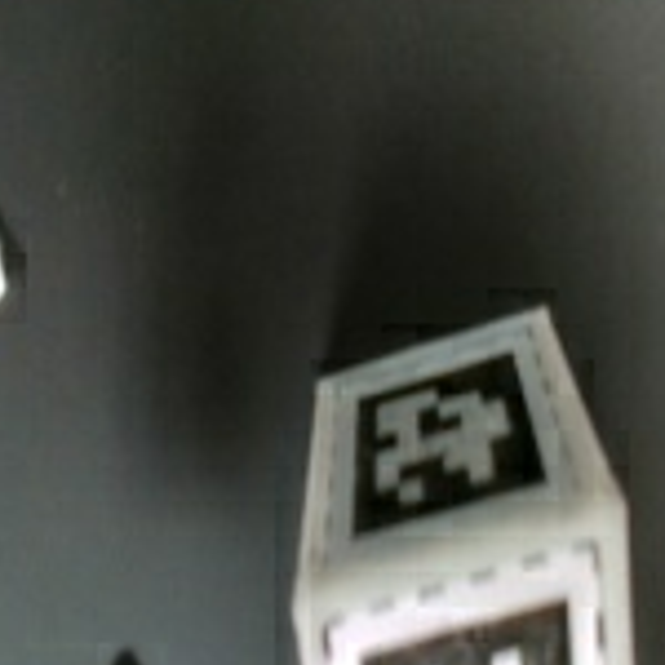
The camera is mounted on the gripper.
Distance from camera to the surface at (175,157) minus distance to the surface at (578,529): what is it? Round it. 3 cm.
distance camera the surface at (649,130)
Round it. 9 cm.
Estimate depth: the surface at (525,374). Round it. 8 cm.
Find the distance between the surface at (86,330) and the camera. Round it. 9 cm.
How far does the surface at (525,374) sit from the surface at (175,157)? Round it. 5 cm.
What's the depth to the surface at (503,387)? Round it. 8 cm.
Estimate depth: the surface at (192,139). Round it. 9 cm.
